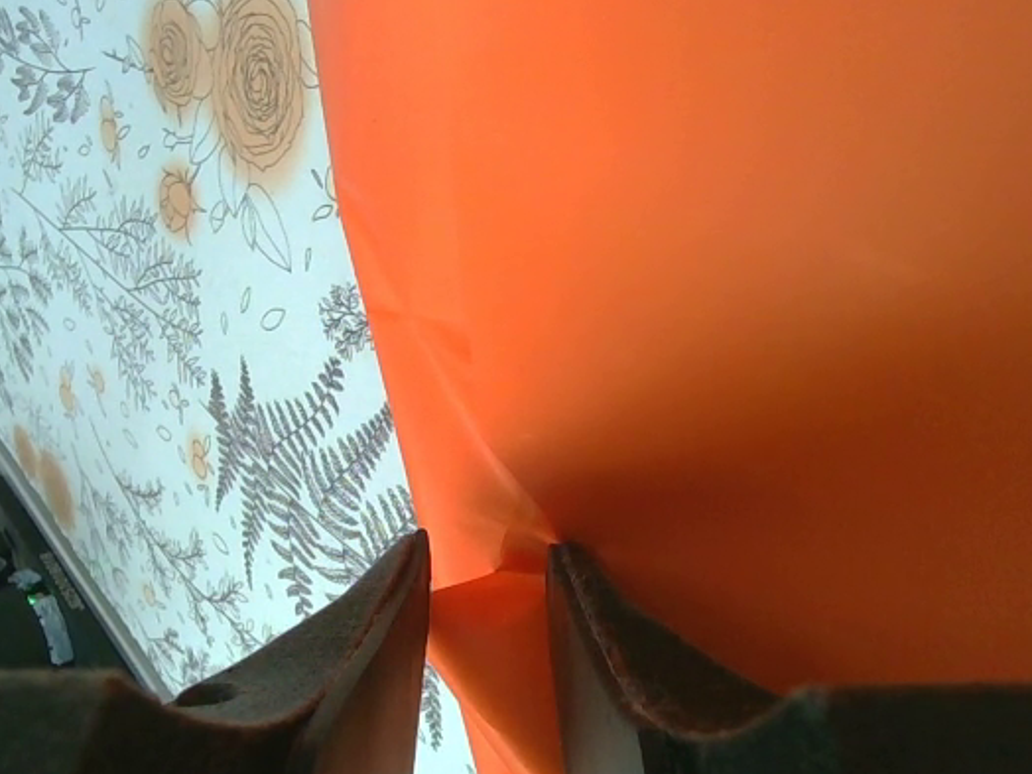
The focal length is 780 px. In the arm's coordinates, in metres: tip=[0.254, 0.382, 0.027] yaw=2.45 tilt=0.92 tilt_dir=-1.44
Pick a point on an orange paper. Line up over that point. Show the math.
Orange paper: at (739, 274)
Spot straight below the gripper: (501, 551)
Error right in the picture ~ 0.044 m
Error up in the picture ~ 0.055 m
Picture right, in the arm's axes = (cos(yaw), sin(yaw)) = (cos(2.45), sin(2.45)) = (-0.770, 0.638)
Picture up, in the arm's axes = (-sin(yaw), cos(yaw)) = (-0.638, -0.770)
Move = error right * picture right + error up * picture up = 0.044 * (-0.770, 0.638) + 0.055 * (-0.638, -0.770) = (-0.069, -0.014) m
New position = tip + move = (0.254, 0.382) + (-0.069, -0.014) = (0.185, 0.368) m
Length of the move = sqrt((-0.069)**2 + (-0.014)**2) = 0.070 m
Lined up already (within 0.02 m)? 0.070 >= 0.02, so no
